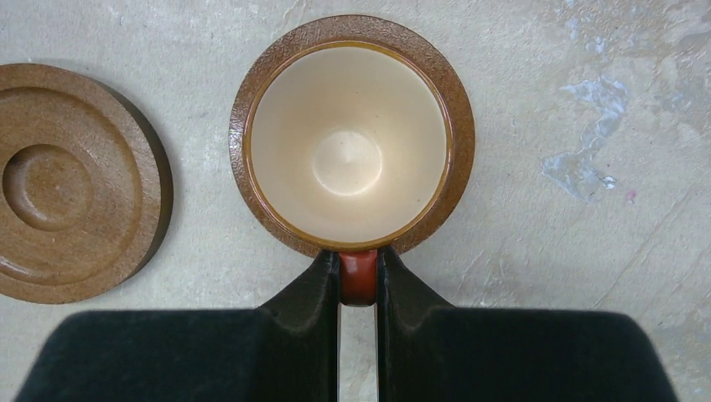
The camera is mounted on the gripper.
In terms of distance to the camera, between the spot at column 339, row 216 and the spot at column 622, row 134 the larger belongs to the spot at column 622, row 134.
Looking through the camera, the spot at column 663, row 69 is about 16.9 cm away.
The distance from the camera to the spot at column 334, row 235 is 10.9 cm.
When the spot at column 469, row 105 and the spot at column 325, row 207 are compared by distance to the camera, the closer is the spot at column 325, row 207.
